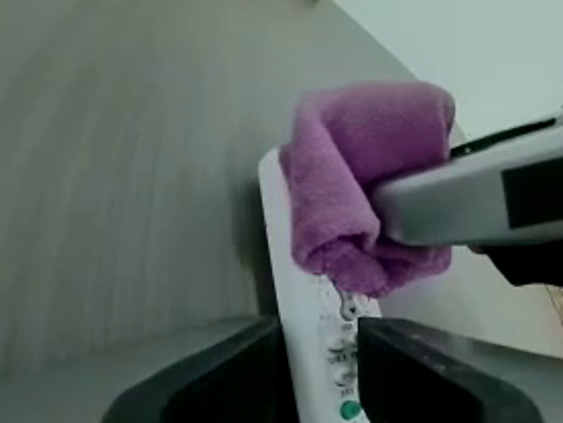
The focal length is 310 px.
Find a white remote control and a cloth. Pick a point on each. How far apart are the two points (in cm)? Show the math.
White remote control: pixel (320, 316), depth ≈ 10.7 cm
Cloth: pixel (360, 135), depth ≈ 11.4 cm
Offset across the image ≈ 6.9 cm
Depth offset = 11.4 − 10.7 = 0.7 cm
Distance = √(offset across the image² + depth offset²) = √(6.9² + 0.7²) = 6.9 cm
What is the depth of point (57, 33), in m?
0.107
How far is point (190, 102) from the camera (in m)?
0.145
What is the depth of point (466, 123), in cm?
106.7
